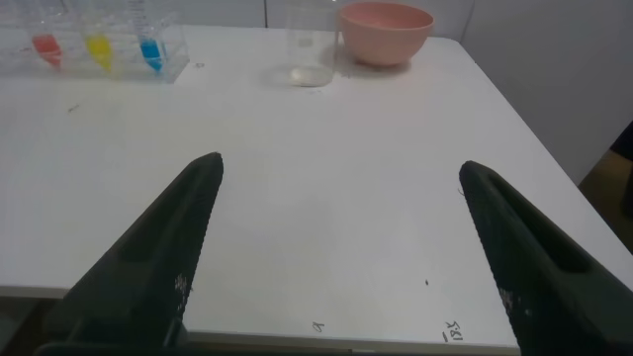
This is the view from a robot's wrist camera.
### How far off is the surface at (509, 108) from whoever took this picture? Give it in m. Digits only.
0.443

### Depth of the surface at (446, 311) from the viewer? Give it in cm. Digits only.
22.8

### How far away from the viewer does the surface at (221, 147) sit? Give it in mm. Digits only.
358

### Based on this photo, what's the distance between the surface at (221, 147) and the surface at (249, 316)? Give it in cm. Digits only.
19.9

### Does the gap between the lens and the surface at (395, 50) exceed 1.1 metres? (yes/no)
No

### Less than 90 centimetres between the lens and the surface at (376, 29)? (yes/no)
Yes

